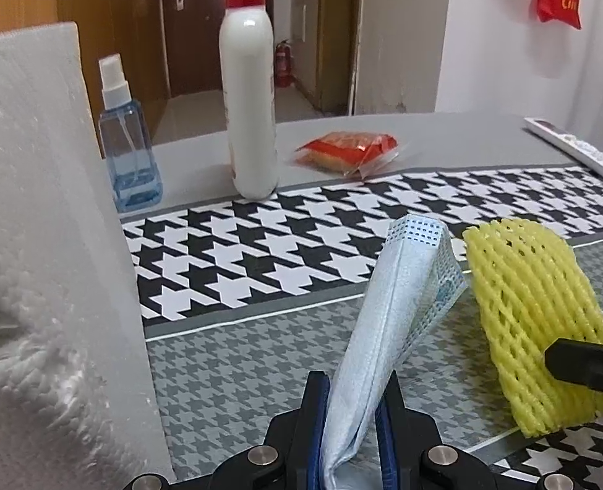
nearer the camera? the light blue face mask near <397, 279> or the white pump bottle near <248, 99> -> The light blue face mask, I think.
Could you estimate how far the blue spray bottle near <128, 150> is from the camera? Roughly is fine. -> Its depth is about 281 mm.
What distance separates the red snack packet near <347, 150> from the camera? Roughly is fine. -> Looks like 322 mm.
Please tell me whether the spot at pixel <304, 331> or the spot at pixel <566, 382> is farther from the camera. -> My answer is the spot at pixel <304, 331>.
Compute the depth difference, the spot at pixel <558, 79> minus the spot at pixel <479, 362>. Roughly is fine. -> Around 1093 mm, I think.
